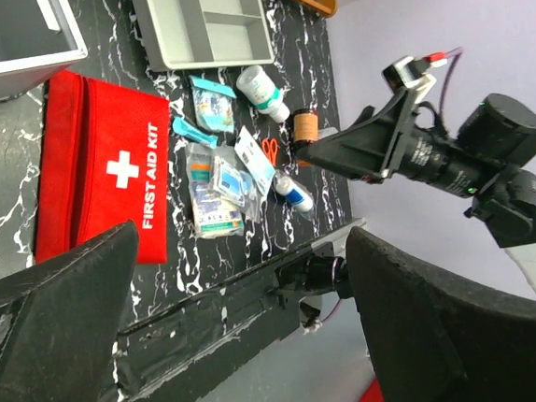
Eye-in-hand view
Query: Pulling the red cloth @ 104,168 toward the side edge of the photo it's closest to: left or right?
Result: Left.
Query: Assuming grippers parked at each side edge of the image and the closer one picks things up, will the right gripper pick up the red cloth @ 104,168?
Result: No.
